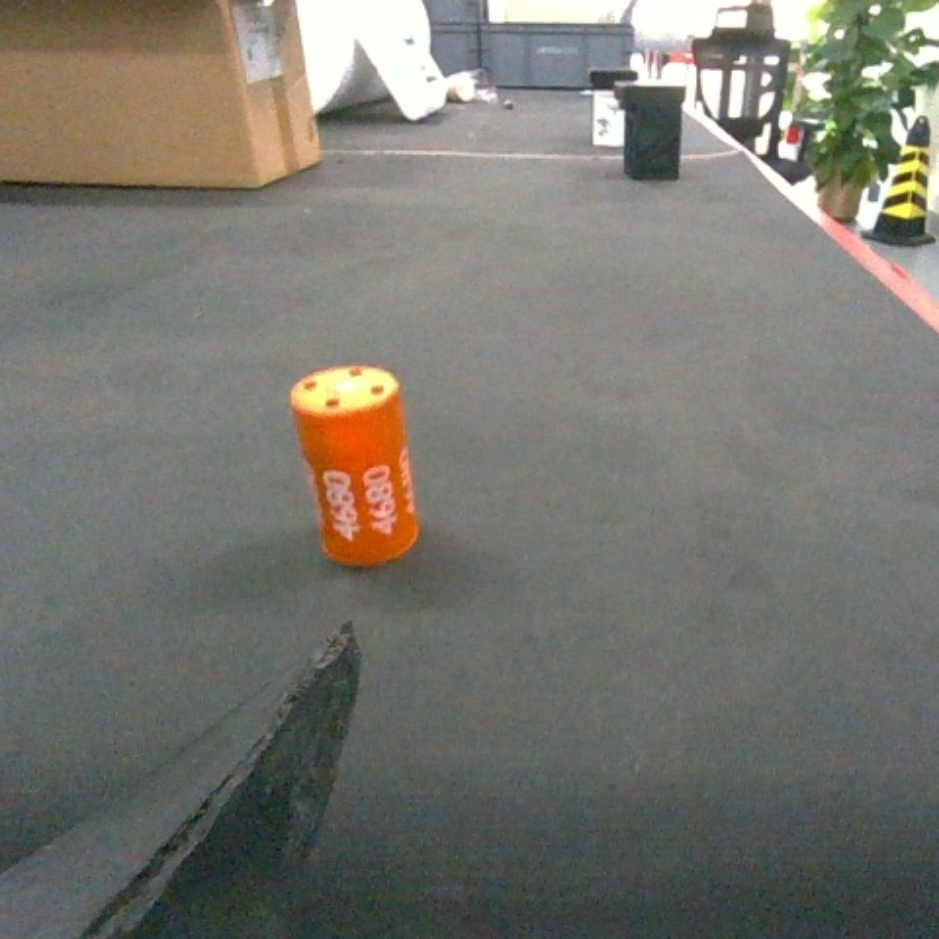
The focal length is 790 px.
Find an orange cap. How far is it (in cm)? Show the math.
Pixel: (357, 468)
Edges: (340, 366), (373, 567)
Span in the image = √((373 − 340)² + (567 − 366)²) = 204 px
Actual span ≈ 9.2 cm
Distance = focal length × actual span ÷ span in the image = 790 × 9.2 ÷ 204 = 35.6 cm
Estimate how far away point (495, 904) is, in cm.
24.4
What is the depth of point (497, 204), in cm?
105.6
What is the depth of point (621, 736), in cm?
28.5
